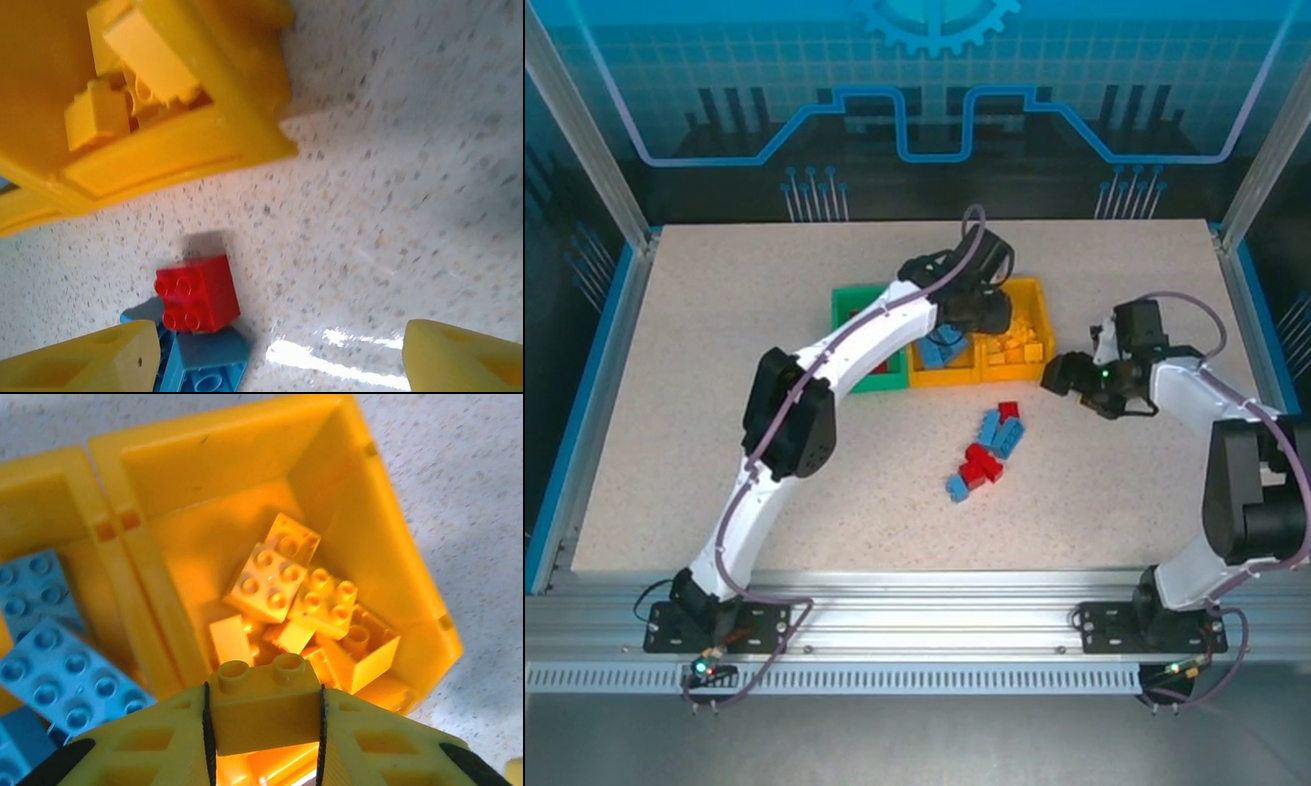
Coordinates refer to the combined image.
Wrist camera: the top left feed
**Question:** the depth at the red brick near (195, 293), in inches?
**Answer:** 6 inches

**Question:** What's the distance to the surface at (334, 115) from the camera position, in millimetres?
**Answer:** 137 millimetres

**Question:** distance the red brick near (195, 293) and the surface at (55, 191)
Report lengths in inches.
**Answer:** 3 inches

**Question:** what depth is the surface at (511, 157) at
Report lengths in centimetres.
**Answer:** 11 centimetres

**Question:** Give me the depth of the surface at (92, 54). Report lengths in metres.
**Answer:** 0.19 metres

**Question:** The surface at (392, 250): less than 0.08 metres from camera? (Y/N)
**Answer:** N

